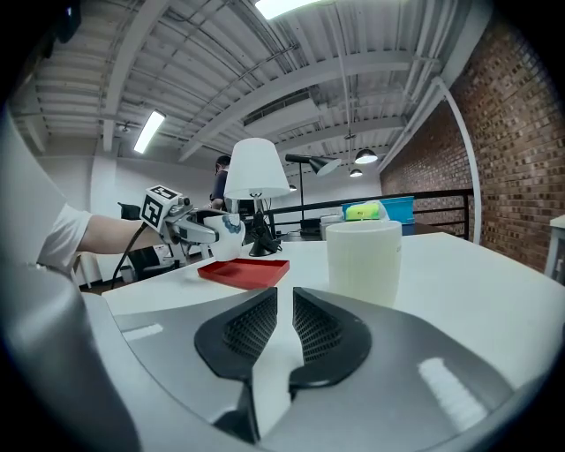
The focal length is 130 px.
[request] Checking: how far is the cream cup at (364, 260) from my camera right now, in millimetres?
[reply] 112 millimetres.
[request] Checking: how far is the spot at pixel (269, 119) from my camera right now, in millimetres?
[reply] 2142 millimetres.
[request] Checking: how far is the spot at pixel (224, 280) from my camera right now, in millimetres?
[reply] 237 millimetres.
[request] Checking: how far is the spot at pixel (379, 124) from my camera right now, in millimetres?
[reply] 2430 millimetres.
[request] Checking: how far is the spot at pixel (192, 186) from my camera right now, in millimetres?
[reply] 3442 millimetres.
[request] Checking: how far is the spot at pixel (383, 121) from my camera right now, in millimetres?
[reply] 2358 millimetres.
